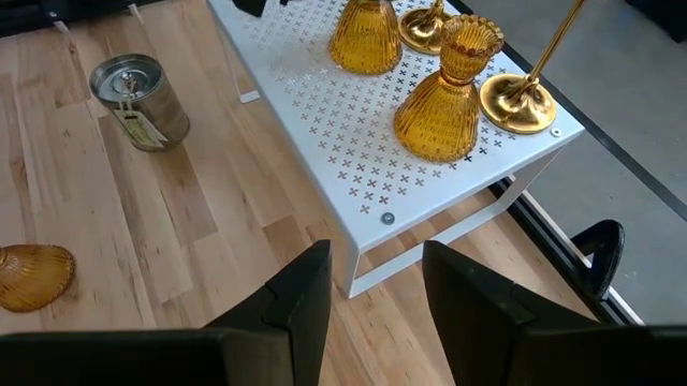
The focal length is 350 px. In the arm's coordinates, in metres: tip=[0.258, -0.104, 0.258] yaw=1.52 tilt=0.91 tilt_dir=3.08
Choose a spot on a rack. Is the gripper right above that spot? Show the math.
Rack: pixel (354, 140)
Spot straight below the gripper: (355, 359)
Error right in the picture ~ -0.005 m
Error up in the picture ~ 0.141 m
Picture right, in the arm's axes = (cos(yaw), sin(yaw)) = (cos(1.52), sin(1.52)) = (0.051, 0.999)
Picture up, in the arm's axes = (-sin(yaw), cos(yaw)) = (-0.999, 0.051)
Move = error right * picture right + error up * picture up = -0.005 * (0.051, 0.999) + 0.141 * (-0.999, 0.051) = (-0.141, 0.002) m
New position = tip + move = (0.258, -0.104) + (-0.141, 0.002) = (0.117, -0.102) m
Distance to move = sqrt((-0.141)**2 + 0.002**2) = 0.141 m
Lined up (within 0.02 m)? 0.141 >= 0.02, so no
